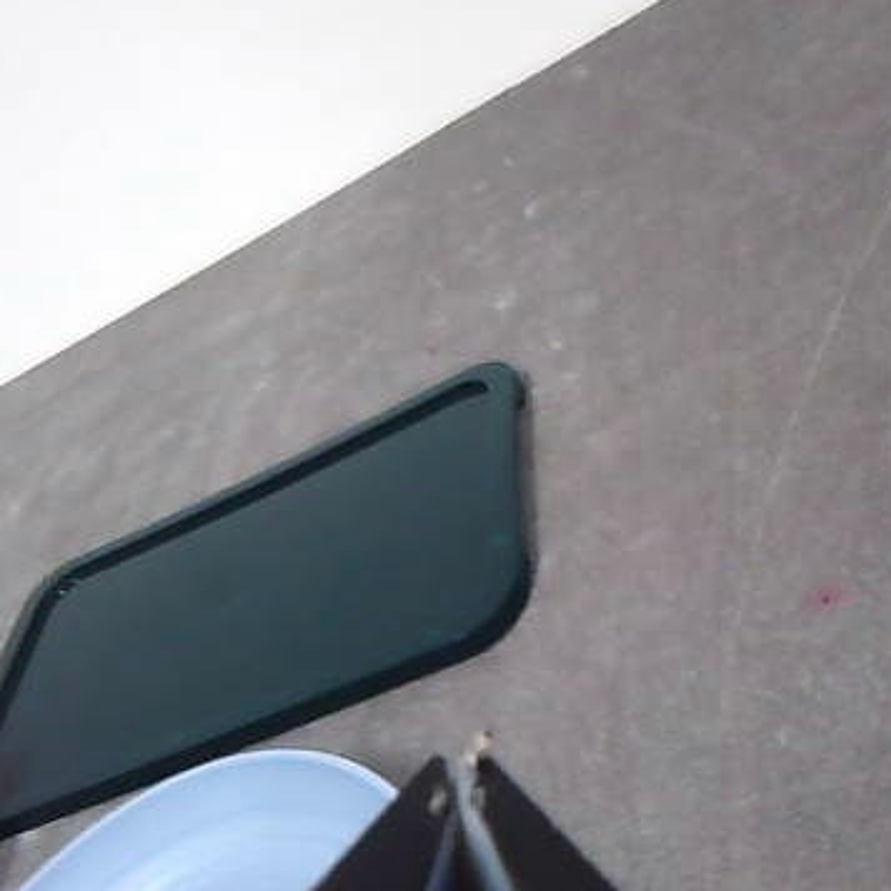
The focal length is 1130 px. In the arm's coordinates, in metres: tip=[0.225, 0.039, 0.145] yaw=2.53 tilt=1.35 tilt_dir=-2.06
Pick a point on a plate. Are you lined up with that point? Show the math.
Plate: at (178, 889)
Spot straight below the gripper: below the picture
Error right in the picture: about -0.171 m
Error up in the picture: about 0.148 m
Picture right, in the arm's axes = (cos(yaw), sin(yaw)) = (cos(2.53), sin(2.53)) = (-0.819, 0.574)
Picture up, in the arm's axes = (-sin(yaw), cos(yaw)) = (-0.574, -0.819)
Move = error right * picture right + error up * picture up = -0.171 * (-0.819, 0.574) + 0.148 * (-0.574, -0.819) = (0.055, -0.219) m
Target = tip + move = (0.225, 0.039) + (0.055, -0.219) = (0.280, -0.180) m
Length of the move = sqrt(0.055^2 + (-0.219)^2) = 0.226 m
Lined up (within 0.02 m)? 0.226 >= 0.02, so no
